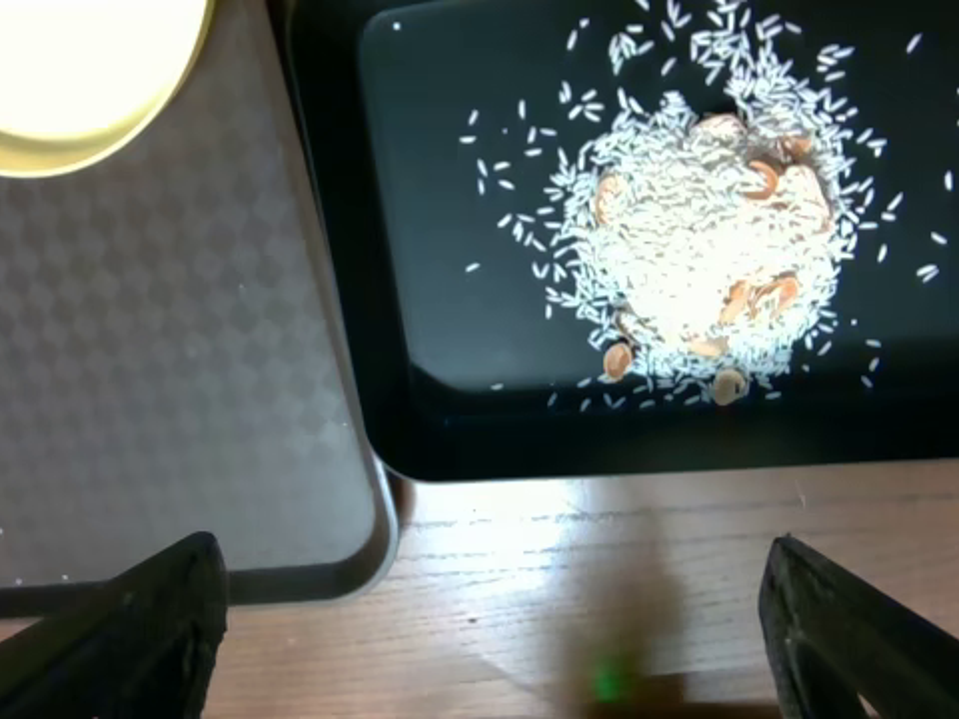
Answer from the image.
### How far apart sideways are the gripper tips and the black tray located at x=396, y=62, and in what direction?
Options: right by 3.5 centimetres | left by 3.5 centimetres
left by 3.5 centimetres

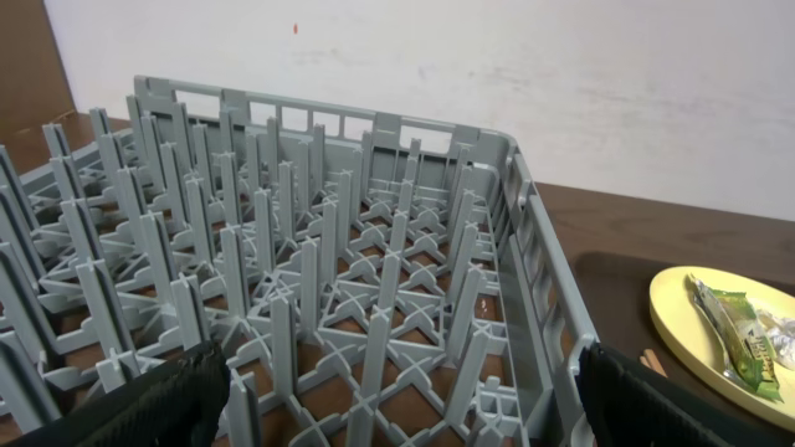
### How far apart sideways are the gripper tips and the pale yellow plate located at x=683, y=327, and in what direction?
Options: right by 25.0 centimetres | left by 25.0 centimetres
right by 25.0 centimetres

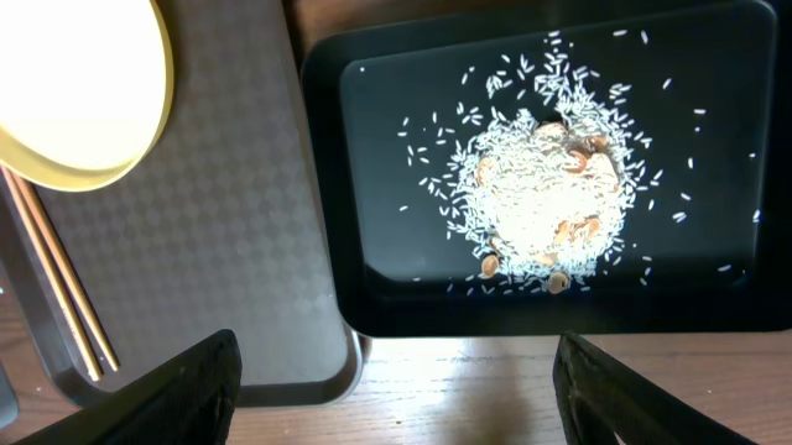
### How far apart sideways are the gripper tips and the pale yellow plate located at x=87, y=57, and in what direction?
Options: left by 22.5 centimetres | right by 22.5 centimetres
left by 22.5 centimetres

